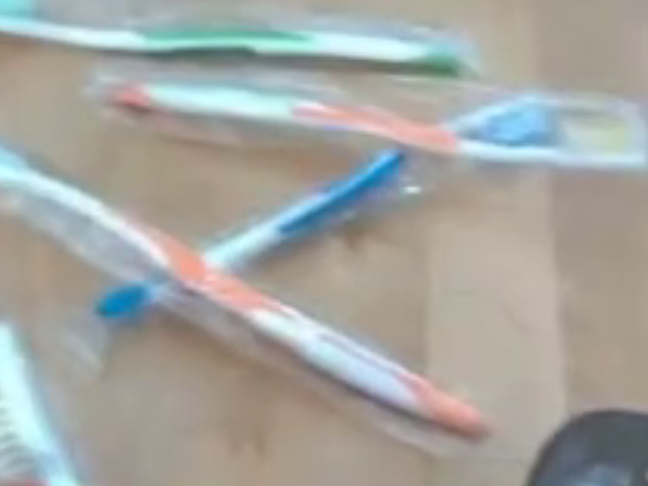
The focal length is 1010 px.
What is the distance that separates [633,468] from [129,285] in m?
0.157

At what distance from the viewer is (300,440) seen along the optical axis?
0.294 metres

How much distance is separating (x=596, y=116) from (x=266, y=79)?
13.0 centimetres

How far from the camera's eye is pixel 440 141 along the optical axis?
37.4 centimetres

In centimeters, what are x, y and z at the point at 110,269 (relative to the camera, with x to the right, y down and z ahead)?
(-6.3, 0.9, 32.1)

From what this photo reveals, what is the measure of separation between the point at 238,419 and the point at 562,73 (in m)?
0.206

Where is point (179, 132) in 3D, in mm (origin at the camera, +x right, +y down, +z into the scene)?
(-47, -36, 357)

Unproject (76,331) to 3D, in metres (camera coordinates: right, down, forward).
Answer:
(-0.070, 0.026, 0.305)

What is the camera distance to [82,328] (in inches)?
12.05

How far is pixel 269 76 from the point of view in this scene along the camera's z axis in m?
0.381

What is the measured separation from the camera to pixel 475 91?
395 millimetres

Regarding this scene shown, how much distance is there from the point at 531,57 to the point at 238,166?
0.448ft

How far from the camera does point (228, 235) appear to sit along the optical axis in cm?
33.4

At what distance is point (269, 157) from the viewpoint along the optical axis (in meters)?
0.357

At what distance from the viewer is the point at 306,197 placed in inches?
13.64

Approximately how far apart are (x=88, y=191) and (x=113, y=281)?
0.115 feet

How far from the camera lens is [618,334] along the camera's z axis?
0.335 m
